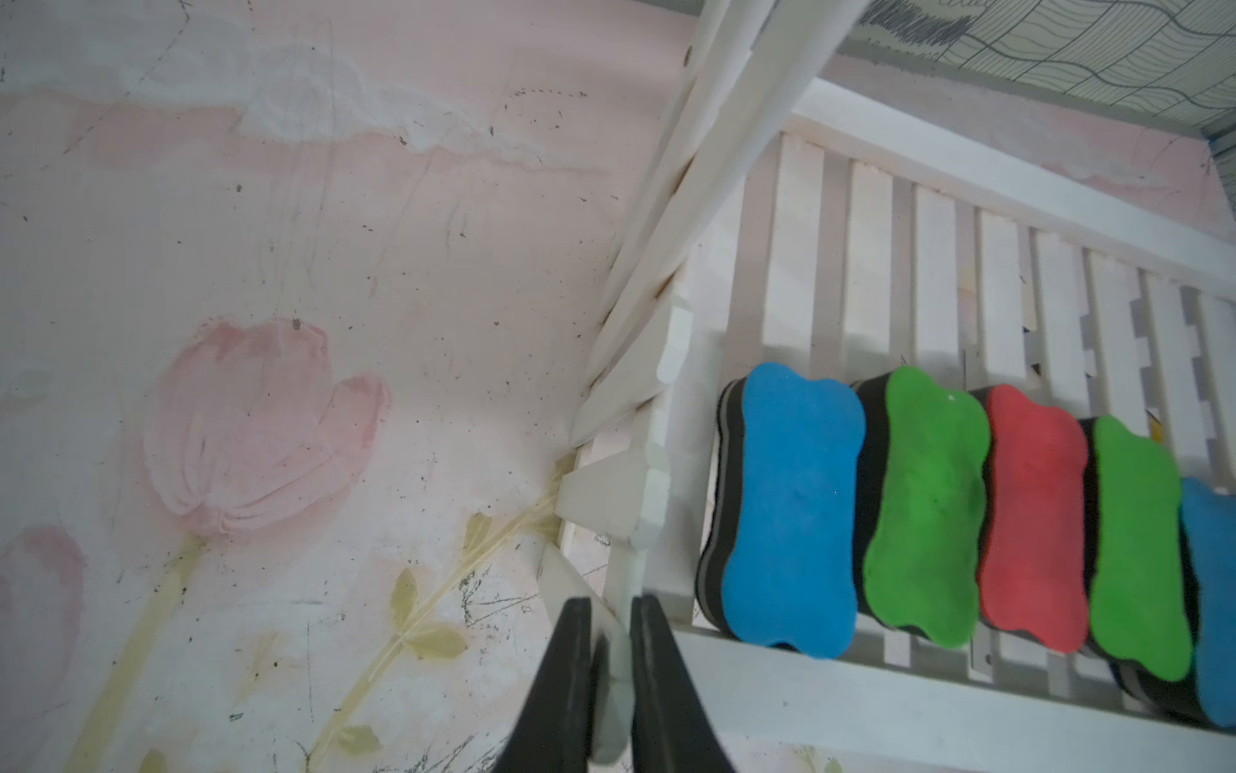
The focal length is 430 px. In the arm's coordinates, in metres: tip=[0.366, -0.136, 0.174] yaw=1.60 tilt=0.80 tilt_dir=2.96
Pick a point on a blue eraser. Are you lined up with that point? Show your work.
Blue eraser: at (789, 509)
Spot straight below the gripper: (610, 622)
Gap right in the image ≈ 0.050 m
Gap up in the image ≈ 0.023 m
Image right, in the arm's axes = (cos(yaw), sin(yaw)) = (cos(1.60), sin(1.60)) = (-0.029, 1.000)
Image up, in the arm's axes = (-sin(yaw), cos(yaw)) = (-1.000, -0.029)
Move = gap right × image right + gap up × image up = 0.050 × (-0.029, 1.000) + 0.023 × (-1.000, -0.029) = (-0.024, 0.049) m
Target = tip + move = (0.366, -0.136) + (-0.024, 0.049) = (0.342, -0.087) m
Length of the move = √((-0.024)² + 0.049²) = 0.055 m
Lined up (within 0.02 m)? 0.055 ≥ 0.02, so no
